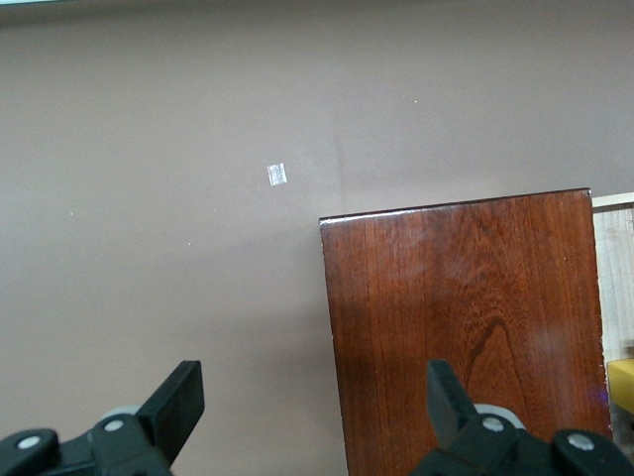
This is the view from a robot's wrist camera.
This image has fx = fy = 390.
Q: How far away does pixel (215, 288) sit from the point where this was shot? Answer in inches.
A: 22.6 inches
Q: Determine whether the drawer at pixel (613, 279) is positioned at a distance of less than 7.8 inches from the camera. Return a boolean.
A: false
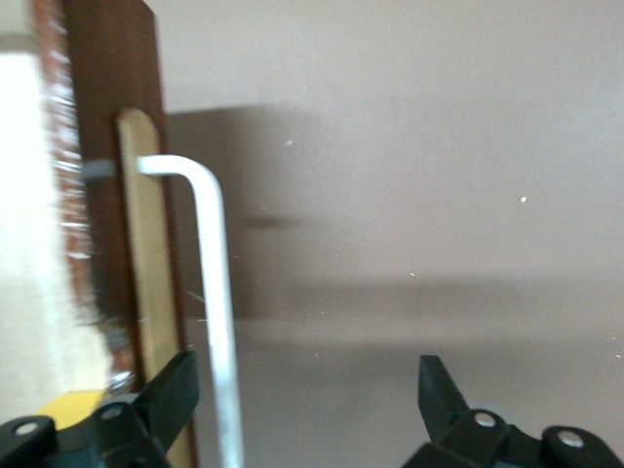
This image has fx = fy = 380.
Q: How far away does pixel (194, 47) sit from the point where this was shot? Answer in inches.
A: 11.8 inches
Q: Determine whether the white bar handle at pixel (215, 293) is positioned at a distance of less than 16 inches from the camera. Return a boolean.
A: true
